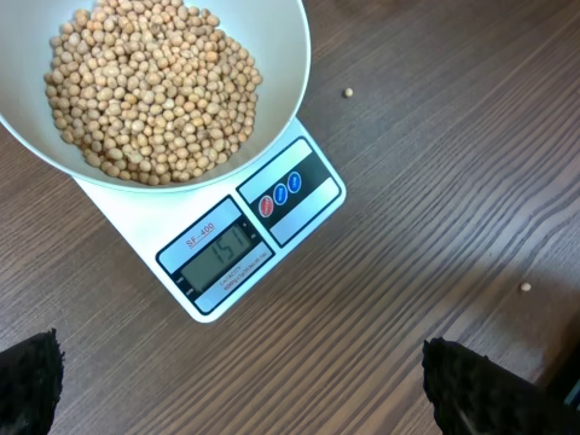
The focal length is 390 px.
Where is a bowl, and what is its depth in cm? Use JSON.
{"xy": [7, 25], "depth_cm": 20.0}
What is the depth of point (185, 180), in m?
0.238
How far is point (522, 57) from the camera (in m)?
0.385
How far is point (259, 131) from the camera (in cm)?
23.4
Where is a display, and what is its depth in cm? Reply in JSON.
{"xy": [231, 245], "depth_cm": 27.6}
